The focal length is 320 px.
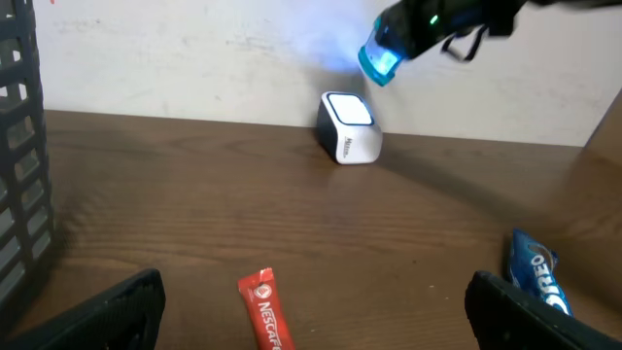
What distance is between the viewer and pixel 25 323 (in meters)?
0.232

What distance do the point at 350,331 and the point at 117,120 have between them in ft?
1.633

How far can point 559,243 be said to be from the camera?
45.4cm

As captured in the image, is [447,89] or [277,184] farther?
[447,89]

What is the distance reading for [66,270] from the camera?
0.274 meters

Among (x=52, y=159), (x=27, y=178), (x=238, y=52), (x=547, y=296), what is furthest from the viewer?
(x=238, y=52)

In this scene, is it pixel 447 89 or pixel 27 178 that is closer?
pixel 27 178

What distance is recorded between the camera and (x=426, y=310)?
1.015ft

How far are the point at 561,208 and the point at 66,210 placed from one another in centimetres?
73.2

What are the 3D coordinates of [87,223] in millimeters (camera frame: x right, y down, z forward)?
(-235, 49, 325)

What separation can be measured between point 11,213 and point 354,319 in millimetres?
265

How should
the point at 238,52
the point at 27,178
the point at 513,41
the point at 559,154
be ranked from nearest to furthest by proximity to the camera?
the point at 27,178
the point at 238,52
the point at 513,41
the point at 559,154

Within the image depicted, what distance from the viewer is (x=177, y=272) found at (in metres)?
0.294

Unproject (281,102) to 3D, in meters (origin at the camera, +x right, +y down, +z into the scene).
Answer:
(-0.062, -0.141, 0.608)

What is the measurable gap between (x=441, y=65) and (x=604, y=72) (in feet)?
1.483

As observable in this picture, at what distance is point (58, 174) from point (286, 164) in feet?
0.968

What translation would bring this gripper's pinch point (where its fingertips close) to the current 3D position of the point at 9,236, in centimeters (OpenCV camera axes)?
(-18.7, 0.4, 9.8)

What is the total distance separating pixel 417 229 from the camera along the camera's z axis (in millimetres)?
419

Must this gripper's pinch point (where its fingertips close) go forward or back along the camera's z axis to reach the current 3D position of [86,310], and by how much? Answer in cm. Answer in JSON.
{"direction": "back", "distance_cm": 2.7}

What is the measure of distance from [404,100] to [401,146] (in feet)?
0.326

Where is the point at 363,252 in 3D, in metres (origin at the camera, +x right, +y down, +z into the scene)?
(0.058, 0.088, 0.365)

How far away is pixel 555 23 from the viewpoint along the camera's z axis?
0.654 metres

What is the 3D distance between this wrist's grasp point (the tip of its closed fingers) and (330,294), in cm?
22.7

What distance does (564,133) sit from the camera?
832mm

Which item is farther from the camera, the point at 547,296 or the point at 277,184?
the point at 277,184

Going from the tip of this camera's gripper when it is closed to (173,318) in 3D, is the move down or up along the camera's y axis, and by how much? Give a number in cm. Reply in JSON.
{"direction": "down", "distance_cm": 8.3}

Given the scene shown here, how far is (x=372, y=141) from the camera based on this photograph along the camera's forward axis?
20.71 inches
